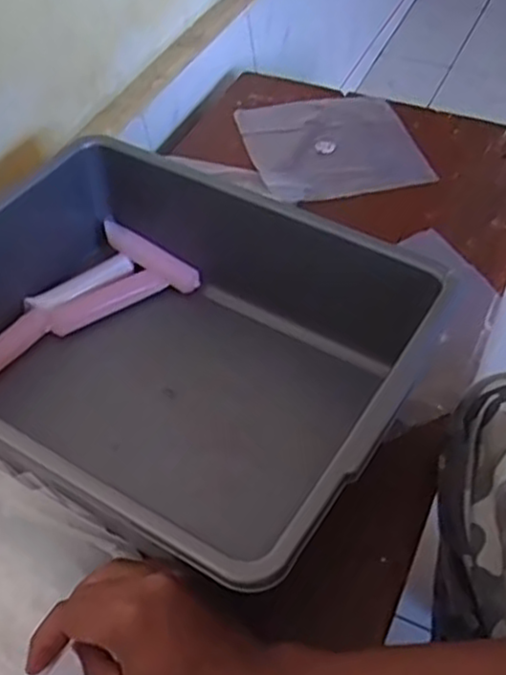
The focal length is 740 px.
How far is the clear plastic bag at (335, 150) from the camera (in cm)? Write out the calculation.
Edge pixels: (234, 114), (437, 179)
Real size ≈ 25.7 cm
Apparent size = √((437 - 234)² + (179 - 114)²) = 213 px
Depth = focal length · real size / apparent size = 740 · 25.7 / 213 = 89.3 cm
